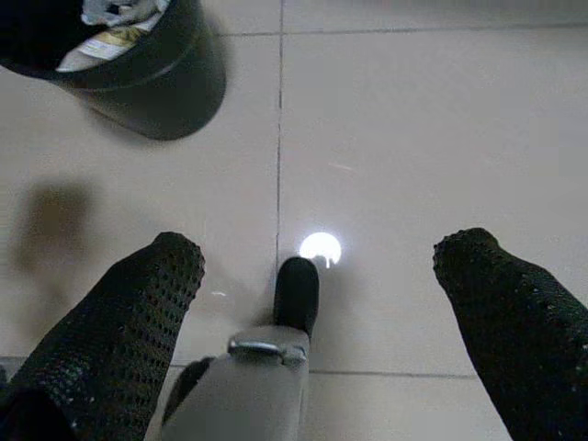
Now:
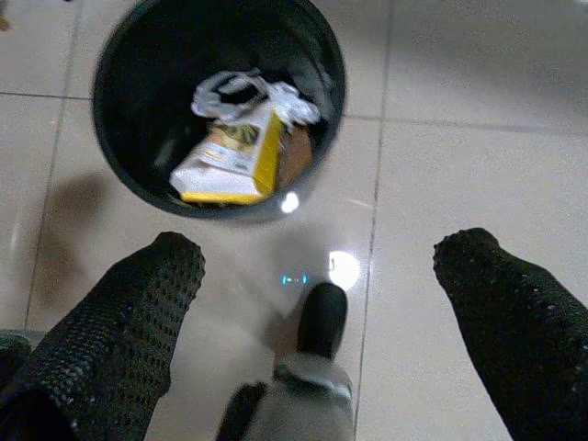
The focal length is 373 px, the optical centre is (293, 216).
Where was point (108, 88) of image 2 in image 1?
out of view
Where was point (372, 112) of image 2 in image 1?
[268, 27]
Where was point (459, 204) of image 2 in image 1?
[359, 107]
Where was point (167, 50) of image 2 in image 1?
out of view
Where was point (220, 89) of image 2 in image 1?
out of view
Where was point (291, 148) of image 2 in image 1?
hidden
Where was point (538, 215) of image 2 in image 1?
[432, 110]
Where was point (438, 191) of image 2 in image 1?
[338, 97]
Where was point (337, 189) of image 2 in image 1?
[243, 103]
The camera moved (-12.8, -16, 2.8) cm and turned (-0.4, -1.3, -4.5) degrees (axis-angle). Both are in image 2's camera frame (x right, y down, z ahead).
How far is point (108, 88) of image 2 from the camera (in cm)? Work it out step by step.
In image 1: out of view, so can't triangulate
Depth by eye ≈ 38.6 cm
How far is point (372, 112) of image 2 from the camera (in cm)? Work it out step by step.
In image 1: (268, 27)
Lens distortion: small
With the camera's turn undone = (268, 27) rotated by (0.4, 1.3, 4.5) degrees = (291, 23)
Shift in y = 23 - 112 = -89 px
Pixels from centre = 23 - 216 = -193 px
Depth = (focal length · move down - pixels from centre · move ahead) / shift = (373 · (-16) - (-193) · 2.8) / (-89) = (-5968 - (-540.4)) / (-89) = -5427.6 / (-89) = 61.0 cm
